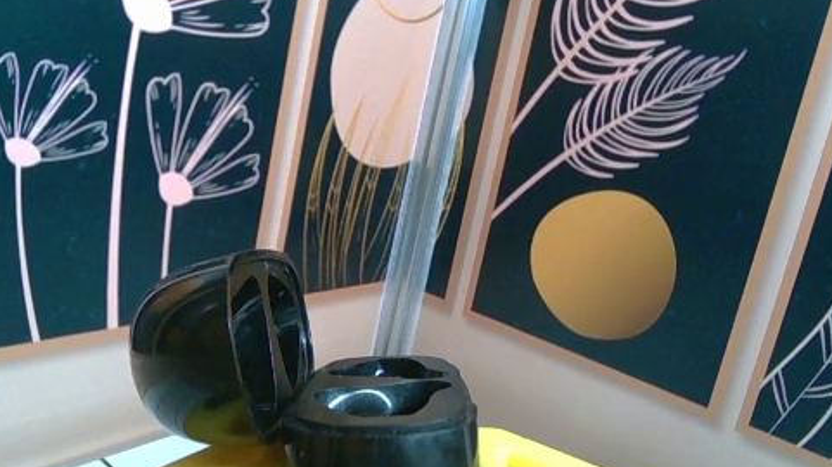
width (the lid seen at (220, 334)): 2.3 centimeters.
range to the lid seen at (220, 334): 7.4 centimeters.
